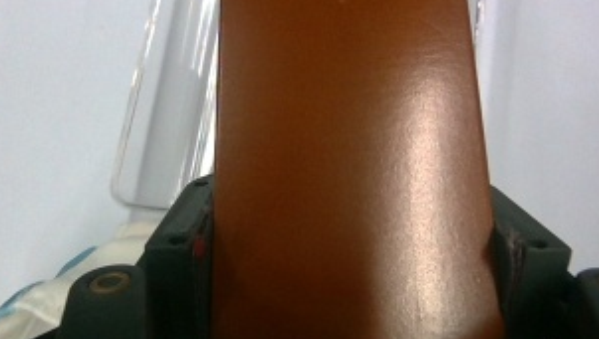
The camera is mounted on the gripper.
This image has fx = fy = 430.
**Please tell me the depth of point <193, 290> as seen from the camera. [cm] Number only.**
7.3

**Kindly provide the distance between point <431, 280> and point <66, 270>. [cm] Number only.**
16.1

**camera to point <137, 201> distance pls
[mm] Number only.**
280

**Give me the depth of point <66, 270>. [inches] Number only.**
7.1

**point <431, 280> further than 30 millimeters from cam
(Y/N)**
Y

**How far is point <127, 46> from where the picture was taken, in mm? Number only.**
304

